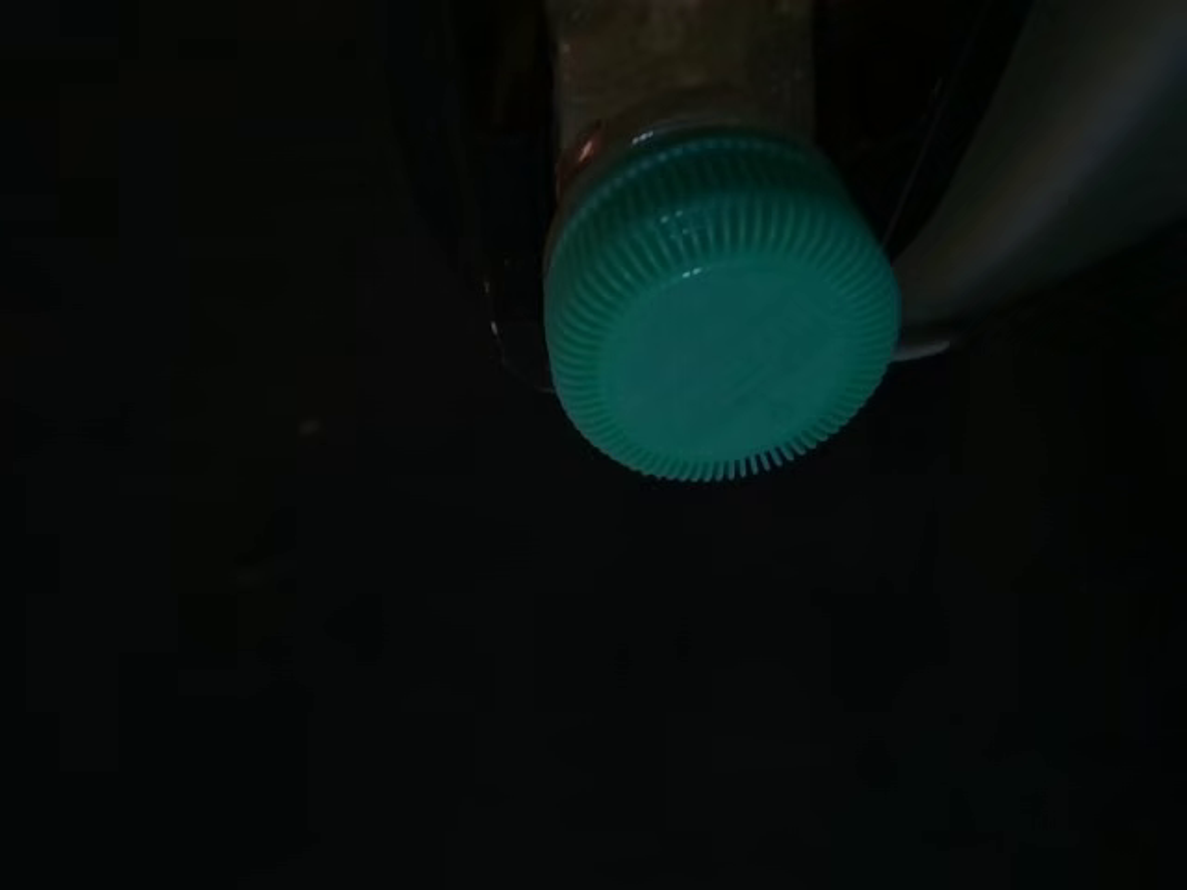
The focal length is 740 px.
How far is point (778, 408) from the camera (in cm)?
7.5
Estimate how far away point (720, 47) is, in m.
0.068
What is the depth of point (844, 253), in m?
0.064
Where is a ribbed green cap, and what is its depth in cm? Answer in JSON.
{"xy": [724, 295], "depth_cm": 6.5}
